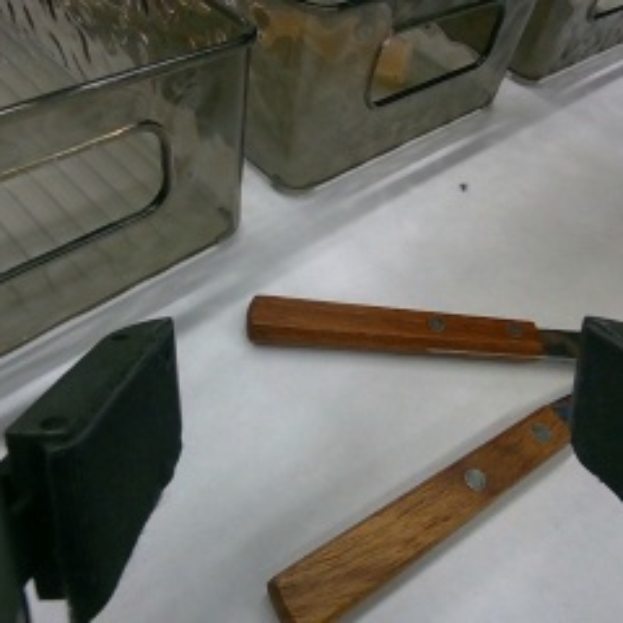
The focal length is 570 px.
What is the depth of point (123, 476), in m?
0.074
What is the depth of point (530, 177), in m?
0.269
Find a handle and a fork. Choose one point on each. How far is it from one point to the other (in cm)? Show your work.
Handle: at (289, 320), depth ≈ 18.1 cm
Fork: at (349, 567), depth ≈ 13.7 cm
Gap in the image plane ≈ 6.2 cm
Depth gap = 18.1 − 13.7 = 4.4 cm
Total distance = √(gap in the image plane² + depth gap²) = √(6.2² + 4.4²) = 7.6 cm
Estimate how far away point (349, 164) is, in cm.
24.2
